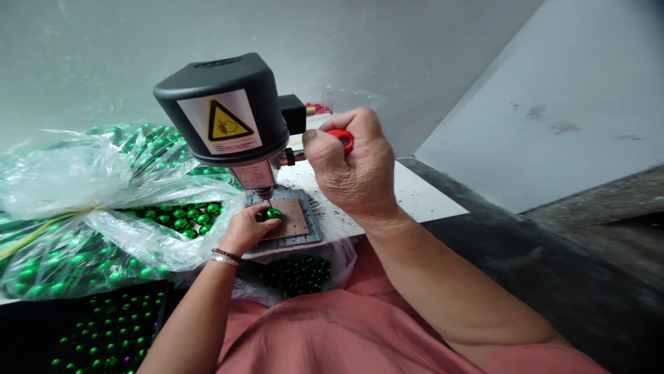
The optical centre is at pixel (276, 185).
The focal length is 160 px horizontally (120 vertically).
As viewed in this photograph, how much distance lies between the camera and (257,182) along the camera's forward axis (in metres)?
0.197

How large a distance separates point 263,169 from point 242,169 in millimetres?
23

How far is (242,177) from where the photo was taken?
18.5 cm

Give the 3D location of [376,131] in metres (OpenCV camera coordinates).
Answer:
(0.069, -0.050, 0.112)

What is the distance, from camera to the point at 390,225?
0.132 meters

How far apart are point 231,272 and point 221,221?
13.0 cm

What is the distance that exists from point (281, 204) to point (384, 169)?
0.274 meters

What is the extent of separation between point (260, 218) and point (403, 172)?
1.364 feet

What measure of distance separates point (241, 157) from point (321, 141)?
0.195 ft

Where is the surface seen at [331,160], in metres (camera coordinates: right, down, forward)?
(0.037, -0.023, 0.109)

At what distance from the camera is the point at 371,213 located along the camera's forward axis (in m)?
0.130

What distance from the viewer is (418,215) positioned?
35.0 cm

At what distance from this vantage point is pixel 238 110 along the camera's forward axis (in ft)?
0.341

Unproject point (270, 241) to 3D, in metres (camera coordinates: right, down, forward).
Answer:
(-0.011, 0.143, 0.319)

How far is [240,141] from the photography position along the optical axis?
113 millimetres

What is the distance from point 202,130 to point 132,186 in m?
0.369

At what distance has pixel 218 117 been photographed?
0.097 meters

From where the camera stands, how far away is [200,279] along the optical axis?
219mm
